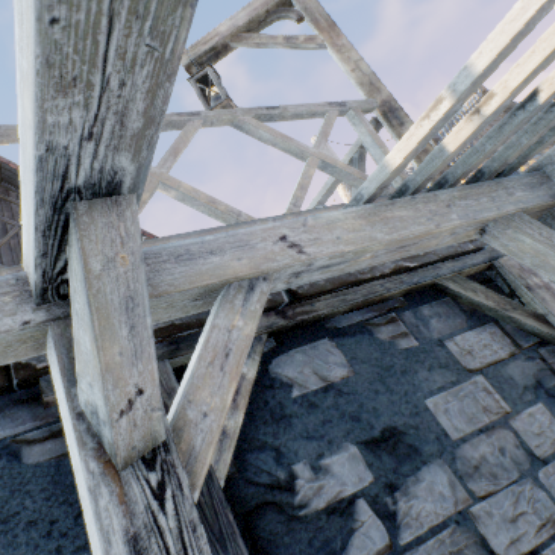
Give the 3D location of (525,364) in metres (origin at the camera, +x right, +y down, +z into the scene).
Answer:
(1.45, 0.49, 3.30)

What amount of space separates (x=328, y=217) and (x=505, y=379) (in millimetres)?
1731

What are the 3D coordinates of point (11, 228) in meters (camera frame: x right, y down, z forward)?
(-4.92, -0.89, 8.27)

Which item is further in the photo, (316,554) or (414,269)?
(414,269)

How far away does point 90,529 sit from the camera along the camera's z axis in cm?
138

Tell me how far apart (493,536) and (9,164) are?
8.69 meters

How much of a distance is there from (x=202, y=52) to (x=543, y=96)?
379cm

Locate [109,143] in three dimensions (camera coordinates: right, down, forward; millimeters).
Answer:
(-345, -276, 932)

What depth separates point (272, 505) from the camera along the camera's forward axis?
225 cm

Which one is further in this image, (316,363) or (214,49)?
(214,49)

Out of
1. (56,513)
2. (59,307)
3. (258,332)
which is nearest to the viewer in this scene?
(59,307)

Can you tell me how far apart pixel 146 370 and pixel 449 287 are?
8.45 feet

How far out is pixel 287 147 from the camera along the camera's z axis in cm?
351

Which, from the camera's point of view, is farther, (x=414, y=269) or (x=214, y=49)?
(x=214, y=49)

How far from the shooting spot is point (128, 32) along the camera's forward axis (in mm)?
721

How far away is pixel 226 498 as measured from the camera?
7.23ft

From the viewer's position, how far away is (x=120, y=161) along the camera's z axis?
3.28ft

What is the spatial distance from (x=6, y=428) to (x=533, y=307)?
3255 mm

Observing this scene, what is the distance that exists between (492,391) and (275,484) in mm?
1453

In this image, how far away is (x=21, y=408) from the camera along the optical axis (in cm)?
210

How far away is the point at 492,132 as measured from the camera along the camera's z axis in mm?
2265

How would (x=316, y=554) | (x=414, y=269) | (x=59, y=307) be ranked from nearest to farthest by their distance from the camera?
1. (x=59, y=307)
2. (x=316, y=554)
3. (x=414, y=269)

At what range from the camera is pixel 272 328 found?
2.69 meters
